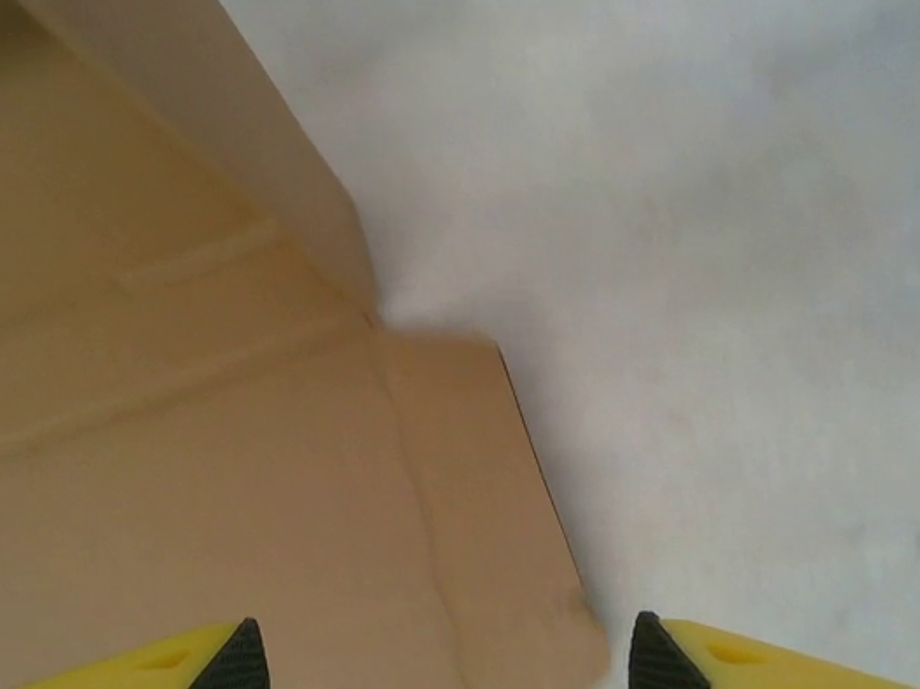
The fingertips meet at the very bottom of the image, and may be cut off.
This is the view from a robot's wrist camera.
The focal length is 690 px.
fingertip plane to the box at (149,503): 5.7 in
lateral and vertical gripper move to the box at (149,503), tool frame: left by 4.3 in / down by 3.0 in
